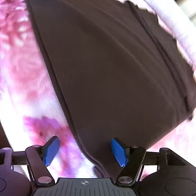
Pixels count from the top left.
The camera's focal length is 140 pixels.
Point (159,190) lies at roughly 44 millimetres from the camera.
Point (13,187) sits 40 millimetres from the camera.
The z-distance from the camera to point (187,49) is 606 millimetres.
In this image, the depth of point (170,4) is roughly 582 millimetres.
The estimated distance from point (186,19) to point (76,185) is 845 millimetres.
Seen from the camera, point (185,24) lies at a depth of 557 millimetres.
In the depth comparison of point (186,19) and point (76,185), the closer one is point (76,185).
